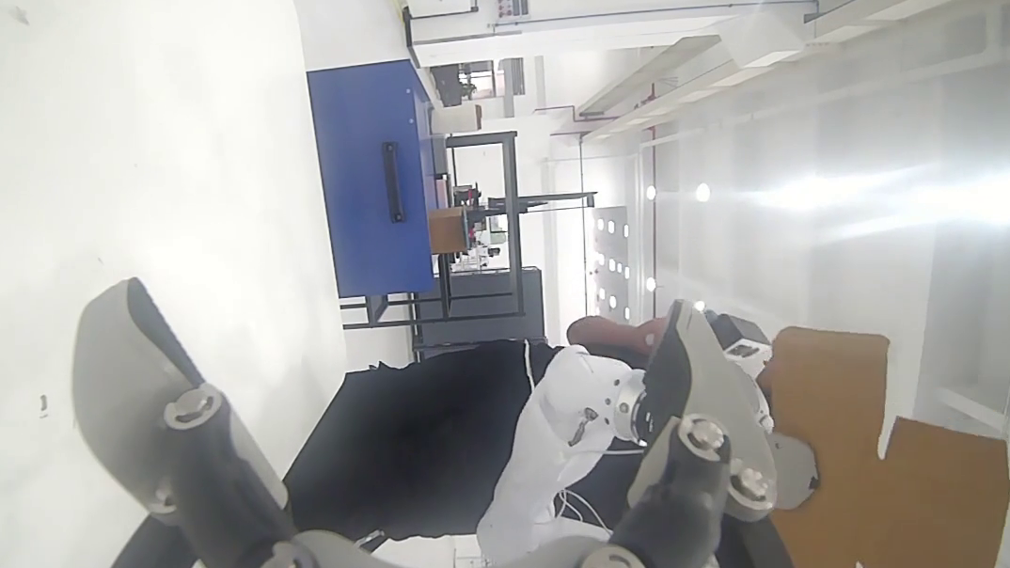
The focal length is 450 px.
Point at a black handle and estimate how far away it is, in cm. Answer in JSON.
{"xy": [388, 148], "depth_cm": 76.4}
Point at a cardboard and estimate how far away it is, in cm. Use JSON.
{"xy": [920, 516], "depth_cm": 28.3}
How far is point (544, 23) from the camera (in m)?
5.735
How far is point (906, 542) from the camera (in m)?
0.286
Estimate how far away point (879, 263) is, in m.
4.033
